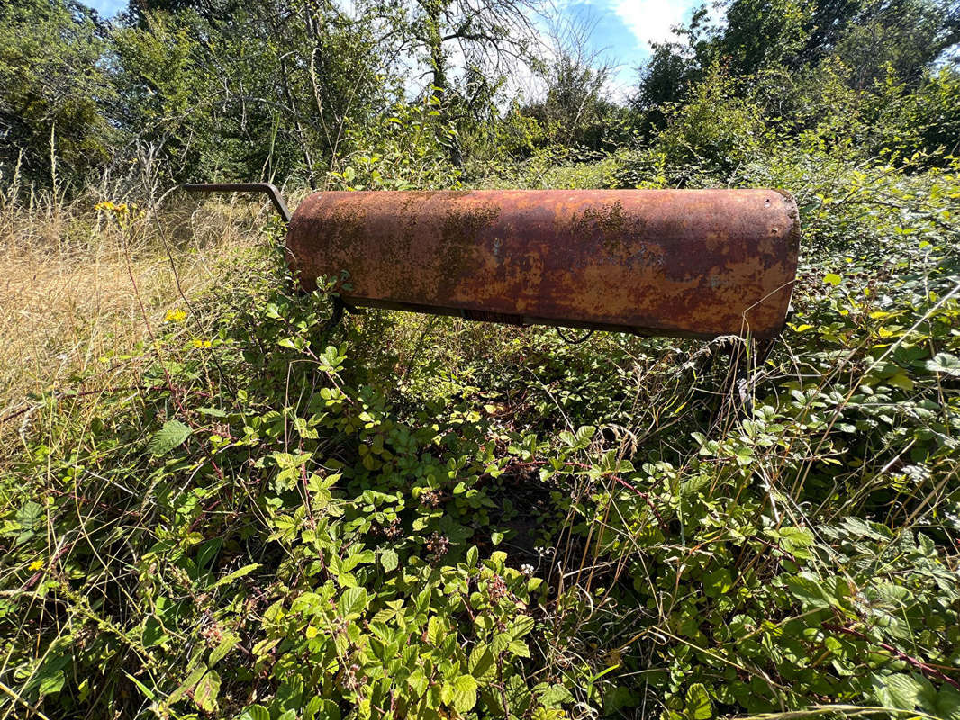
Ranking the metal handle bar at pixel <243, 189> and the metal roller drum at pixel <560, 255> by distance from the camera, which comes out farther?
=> the metal handle bar
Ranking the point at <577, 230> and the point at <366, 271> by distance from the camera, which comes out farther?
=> the point at <366, 271>
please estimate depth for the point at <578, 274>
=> ~133 centimeters
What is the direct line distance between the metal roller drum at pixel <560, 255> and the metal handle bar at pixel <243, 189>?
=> ~116 centimeters
